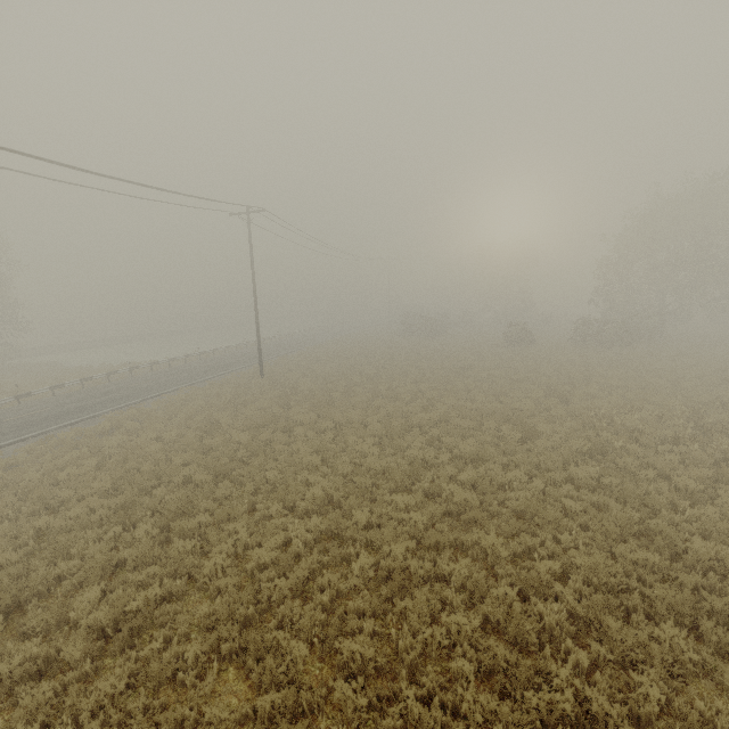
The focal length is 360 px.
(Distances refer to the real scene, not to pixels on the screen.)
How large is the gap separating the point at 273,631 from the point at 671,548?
338 inches

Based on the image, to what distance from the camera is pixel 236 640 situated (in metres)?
6.26

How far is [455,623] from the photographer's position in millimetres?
6547

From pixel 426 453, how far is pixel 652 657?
312 inches

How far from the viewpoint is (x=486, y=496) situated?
1038cm

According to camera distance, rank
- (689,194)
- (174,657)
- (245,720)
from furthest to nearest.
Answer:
(689,194) > (174,657) > (245,720)

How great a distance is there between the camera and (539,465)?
477 inches

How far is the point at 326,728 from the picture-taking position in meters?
5.26

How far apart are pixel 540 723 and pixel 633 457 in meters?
9.45

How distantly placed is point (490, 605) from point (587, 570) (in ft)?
7.41

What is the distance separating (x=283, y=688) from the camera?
222 inches

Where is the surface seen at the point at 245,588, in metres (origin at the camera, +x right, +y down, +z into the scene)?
(-2.48, 4.66, 7.58)

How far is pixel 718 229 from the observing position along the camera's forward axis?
3055 cm

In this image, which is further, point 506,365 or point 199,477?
point 506,365

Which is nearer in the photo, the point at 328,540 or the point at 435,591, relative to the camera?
the point at 435,591

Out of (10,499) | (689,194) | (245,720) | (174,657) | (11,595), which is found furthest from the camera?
(689,194)

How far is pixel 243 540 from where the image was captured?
8.94m

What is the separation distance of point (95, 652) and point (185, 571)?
1983mm

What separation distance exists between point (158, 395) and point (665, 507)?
25863 mm

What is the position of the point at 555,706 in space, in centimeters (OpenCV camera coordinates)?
(264, 473, 504)

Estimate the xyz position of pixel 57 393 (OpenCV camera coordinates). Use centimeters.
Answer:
(-2212, 209, 2627)

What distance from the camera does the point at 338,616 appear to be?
696 centimetres

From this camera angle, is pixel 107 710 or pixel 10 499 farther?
pixel 10 499
